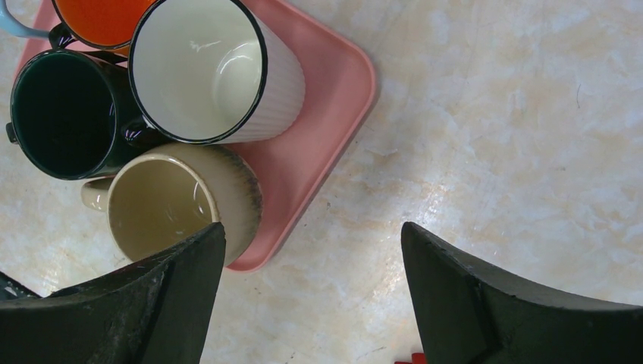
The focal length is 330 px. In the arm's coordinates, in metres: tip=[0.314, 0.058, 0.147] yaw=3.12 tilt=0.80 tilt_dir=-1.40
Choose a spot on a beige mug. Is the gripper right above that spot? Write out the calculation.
Beige mug: at (170, 208)
Going straight down, the gripper lands at: (345, 195)
Offset right in the picture ≈ -0.132 m
Offset up in the picture ≈ -0.009 m
Picture right, in the arm's axes = (cos(yaw), sin(yaw)) = (cos(3.12), sin(3.12)) = (-1.000, 0.022)
Picture up, in the arm's axes = (-sin(yaw), cos(yaw)) = (-0.022, -1.000)
Move = offset right × picture right + offset up × picture up = -0.132 × (-1.000, 0.022) + (-0.009) × (-0.022, -1.000) = (0.132, 0.006) m
New position = tip + move = (0.314, 0.058) + (0.132, 0.006) = (0.446, 0.064) m
Distance to move = √(0.132² + 0.006²) = 0.132 m
Lined up (within 0.02 m)? 0.132 ≥ 0.02, so no
